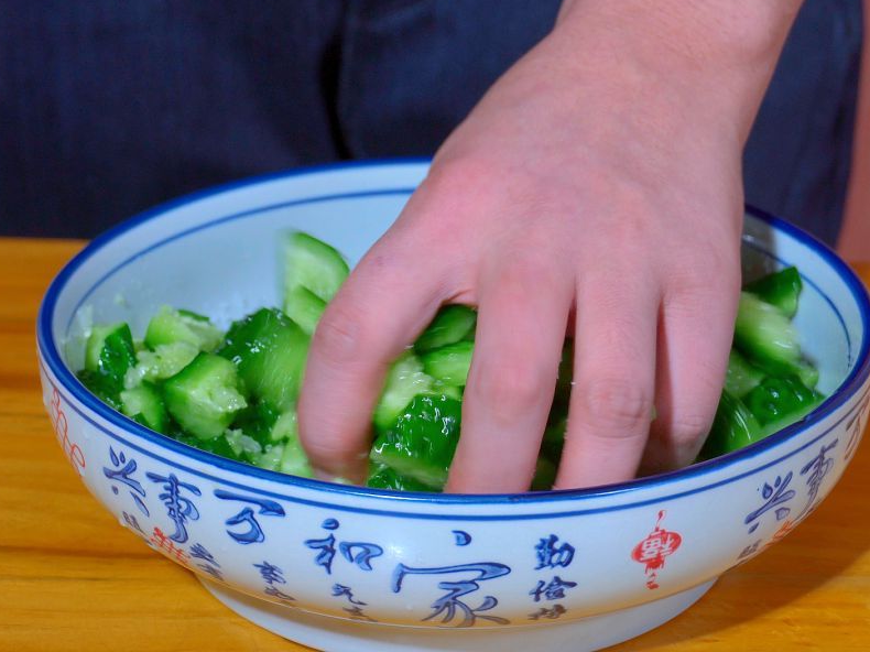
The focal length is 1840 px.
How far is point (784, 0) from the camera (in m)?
0.610
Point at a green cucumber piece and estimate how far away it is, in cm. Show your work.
Position in the image: (269, 356)
Opposite edges: (253, 313), (286, 410)
Apparent size = sqrt((286 - 253)^2 + (410 - 313)^2) = 102 px
Actual size ≈ 3.3 cm
Depth = focal length * actual size / apparent size = 1840 * 3.3 / 102 = 59.5 cm
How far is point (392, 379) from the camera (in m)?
0.540
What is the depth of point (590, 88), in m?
0.560
